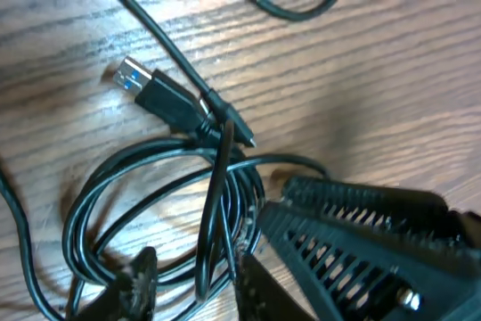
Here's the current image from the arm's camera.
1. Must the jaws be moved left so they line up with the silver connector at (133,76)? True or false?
True
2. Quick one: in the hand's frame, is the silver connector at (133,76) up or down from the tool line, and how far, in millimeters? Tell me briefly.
You'd move 49mm up.
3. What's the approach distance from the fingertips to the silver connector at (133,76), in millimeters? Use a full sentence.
The axial distance from the jaws to the silver connector at (133,76) is 64mm.
